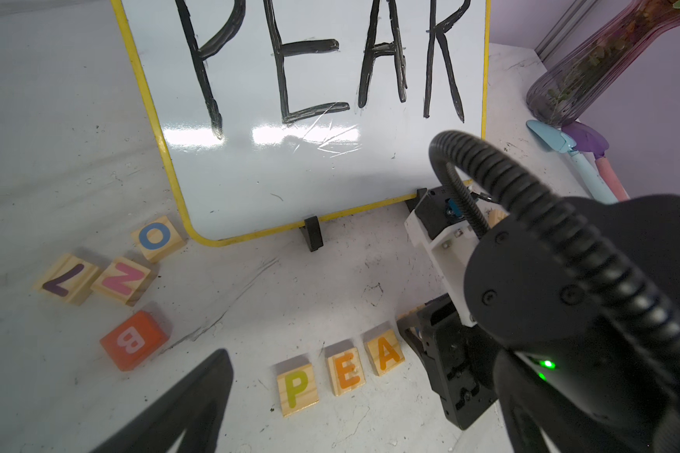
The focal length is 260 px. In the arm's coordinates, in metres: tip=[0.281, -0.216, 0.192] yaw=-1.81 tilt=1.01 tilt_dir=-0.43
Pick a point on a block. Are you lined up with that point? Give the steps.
Block: at (138, 337)
Going straight down, the gripper lands at: (315, 370)
Error right in the picture ≈ -0.139 m
Error up in the picture ≈ 0.021 m
Picture right, in the arm's axes = (cos(yaw), sin(yaw)) = (cos(-1.81), sin(-1.81)) = (-0.237, -0.972)
Picture up, in the arm's axes = (-sin(yaw), cos(yaw)) = (0.972, -0.237)
Move = error right · picture right + error up · picture up = -0.139 · (-0.237, -0.972) + 0.021 · (0.972, -0.237) = (0.053, 0.130) m
Goal = tip + move = (0.281, -0.216) + (0.053, 0.130) = (0.334, -0.086) m
Length of the move = √(0.053² + 0.130²) = 0.140 m
Lined up (within 0.02 m)? 0.140 ≥ 0.02, so no
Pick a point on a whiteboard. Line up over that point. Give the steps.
Whiteboard: at (262, 167)
Going straight down, the gripper lands at: (315, 370)
Error right in the picture ≈ -0.068 m
Error up in the picture ≈ 0.154 m
Picture right, in the arm's axes = (cos(yaw), sin(yaw)) = (cos(-1.81), sin(-1.81)) = (-0.237, -0.972)
Picture up, in the arm's axes = (-sin(yaw), cos(yaw)) = (0.972, -0.237)
Move = error right · picture right + error up · picture up = -0.068 · (-0.237, -0.972) + 0.154 · (0.972, -0.237) = (0.166, 0.030) m
Goal = tip + move = (0.281, -0.216) + (0.166, 0.030) = (0.447, -0.186) m
Length of the move = √(0.166² + 0.030²) = 0.169 m
Already lined up (within 0.02 m)? 0.169 ≥ 0.02, so no
